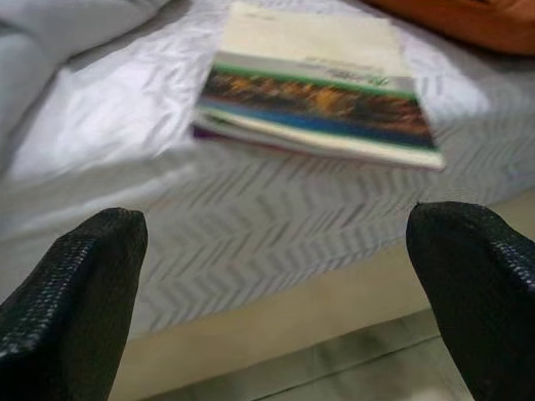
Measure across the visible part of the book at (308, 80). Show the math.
Real size ~ 20.1 cm
Edges: (210, 69), (416, 94)
Size in pixels = sqrt((416 - 210)**2 + (94 - 69)**2) = 208 px
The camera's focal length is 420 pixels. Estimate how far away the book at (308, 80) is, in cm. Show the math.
Depth = focal length * real size / size in pixels = 420 * 20.1 / 208 = 40.6 cm
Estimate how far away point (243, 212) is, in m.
0.376
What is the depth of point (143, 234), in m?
0.106
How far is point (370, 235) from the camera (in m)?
0.455
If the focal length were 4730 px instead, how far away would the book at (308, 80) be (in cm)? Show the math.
Depth = focal length * real size / size in pixels = 4730 * 20.1 / 208 = 457.1 cm
